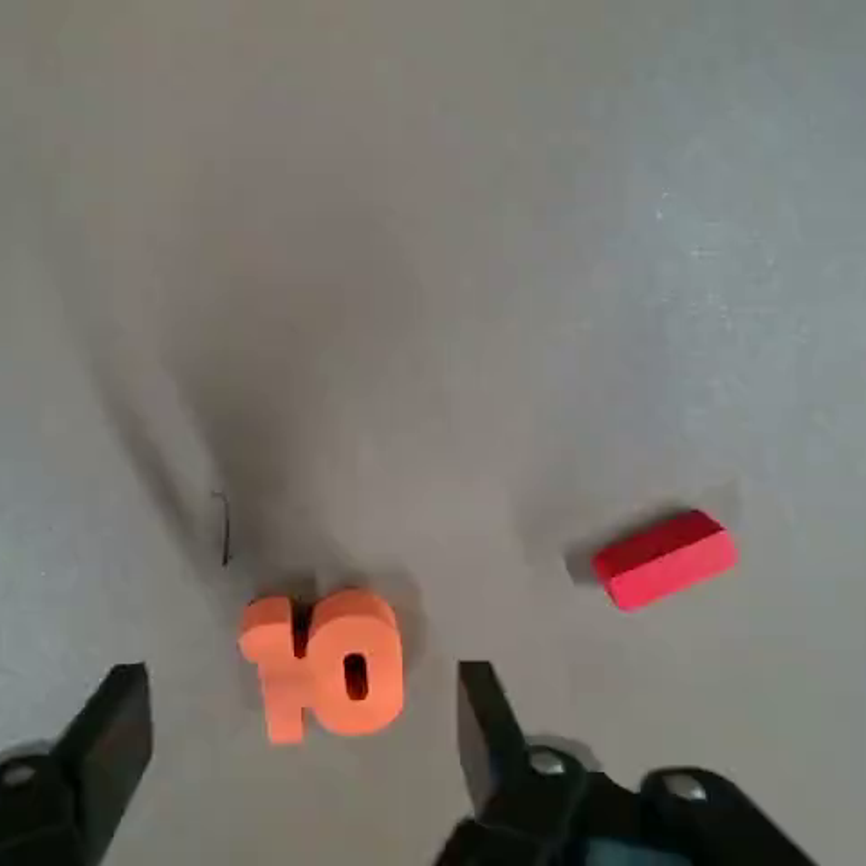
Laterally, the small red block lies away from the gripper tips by 3.5 inches right.
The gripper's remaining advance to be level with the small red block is 0.8 inches.
